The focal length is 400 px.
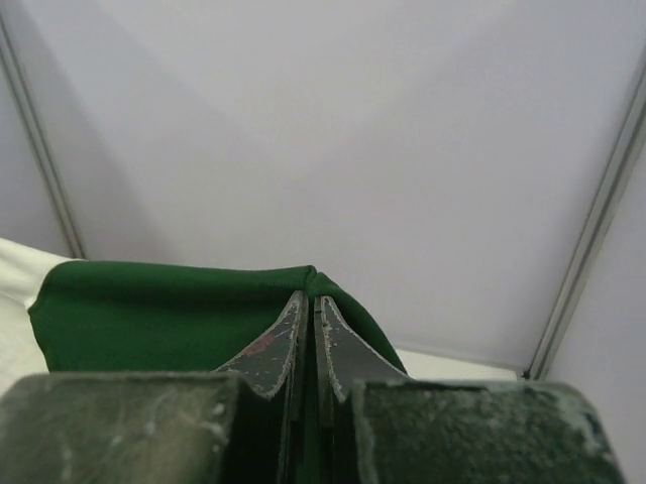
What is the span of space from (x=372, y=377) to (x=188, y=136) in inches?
33.74

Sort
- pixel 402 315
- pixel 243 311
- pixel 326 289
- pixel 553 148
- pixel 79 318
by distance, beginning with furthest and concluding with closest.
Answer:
pixel 402 315, pixel 553 148, pixel 79 318, pixel 243 311, pixel 326 289

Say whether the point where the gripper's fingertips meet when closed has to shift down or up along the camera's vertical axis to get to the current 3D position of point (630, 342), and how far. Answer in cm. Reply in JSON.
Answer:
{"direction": "down", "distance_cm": 12.3}

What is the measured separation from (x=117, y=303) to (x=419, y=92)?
24.72 inches

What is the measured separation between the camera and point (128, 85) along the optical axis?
0.81 meters

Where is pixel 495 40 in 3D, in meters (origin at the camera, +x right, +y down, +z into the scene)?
(0.271, -0.323, 0.617)

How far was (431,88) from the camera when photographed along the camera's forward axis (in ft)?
2.21

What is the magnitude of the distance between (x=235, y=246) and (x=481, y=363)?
0.65m

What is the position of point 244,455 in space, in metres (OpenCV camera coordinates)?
(-0.007, 0.020, 0.037)

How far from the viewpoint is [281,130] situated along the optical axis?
0.78m

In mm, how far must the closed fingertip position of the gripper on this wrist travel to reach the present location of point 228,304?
45

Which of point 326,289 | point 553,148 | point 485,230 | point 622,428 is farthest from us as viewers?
point 485,230

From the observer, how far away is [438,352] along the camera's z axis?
3.135ft

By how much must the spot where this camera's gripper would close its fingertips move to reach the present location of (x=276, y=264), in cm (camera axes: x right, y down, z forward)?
(-10.8, 2.6, 79.8)

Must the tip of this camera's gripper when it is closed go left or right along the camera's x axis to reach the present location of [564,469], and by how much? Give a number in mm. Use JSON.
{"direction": "right", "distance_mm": 22}

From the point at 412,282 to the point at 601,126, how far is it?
447 millimetres

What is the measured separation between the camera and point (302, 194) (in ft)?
2.75

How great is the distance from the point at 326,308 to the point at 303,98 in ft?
2.24

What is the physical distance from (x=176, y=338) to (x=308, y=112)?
0.64 metres

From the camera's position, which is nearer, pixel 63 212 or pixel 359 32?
pixel 359 32

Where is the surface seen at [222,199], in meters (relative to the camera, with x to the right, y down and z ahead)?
(-0.227, -0.105, 0.894)

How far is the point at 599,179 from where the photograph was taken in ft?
2.23

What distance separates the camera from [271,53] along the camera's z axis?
712 mm

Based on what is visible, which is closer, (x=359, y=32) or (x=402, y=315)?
(x=359, y=32)

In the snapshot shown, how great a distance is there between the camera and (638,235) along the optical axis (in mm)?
596

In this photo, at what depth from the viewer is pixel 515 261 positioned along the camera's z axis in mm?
794
